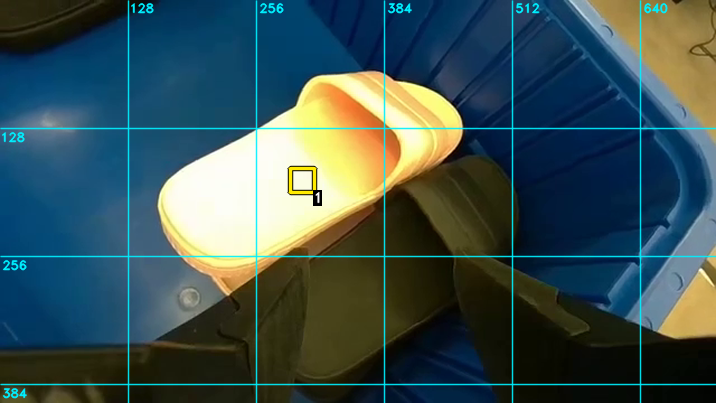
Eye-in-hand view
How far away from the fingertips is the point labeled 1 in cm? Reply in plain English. That's about 14.5 cm.
